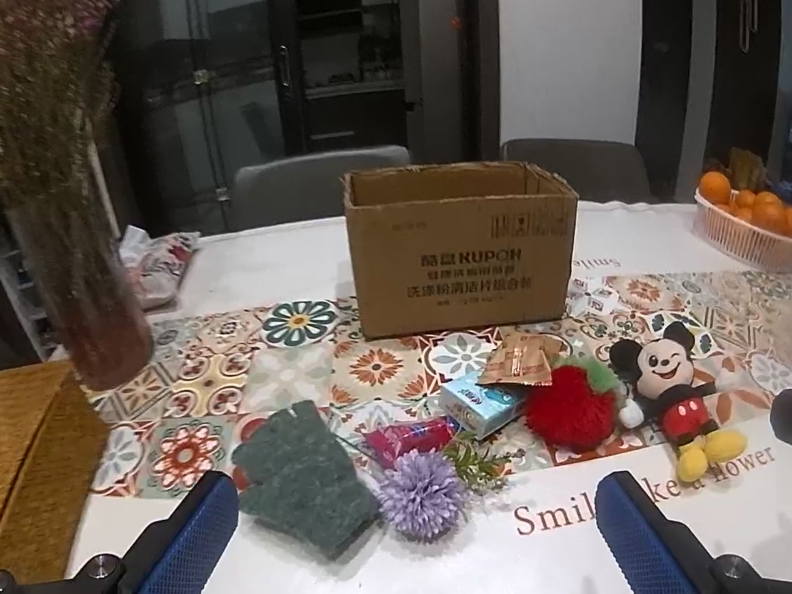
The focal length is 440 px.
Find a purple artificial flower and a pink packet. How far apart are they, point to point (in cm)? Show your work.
Purple artificial flower: at (421, 496), depth ~ 27.0 cm
Pink packet: at (409, 436), depth ~ 33.0 cm
Offset in the image plane ~ 2.9 cm
Depth offset = 33.0 - 27.0 = 6.0 cm
Straight-line distance = sqrt(offset in the image plane**2 + depth offset**2) = sqrt(2.9**2 + 6.0**2) = 6.7 cm
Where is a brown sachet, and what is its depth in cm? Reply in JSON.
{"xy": [518, 359], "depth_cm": 35.3}
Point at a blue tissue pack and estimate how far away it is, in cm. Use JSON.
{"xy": [478, 405], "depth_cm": 34.4}
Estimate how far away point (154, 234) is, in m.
1.647
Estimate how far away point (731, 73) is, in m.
1.855
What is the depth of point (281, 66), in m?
1.282
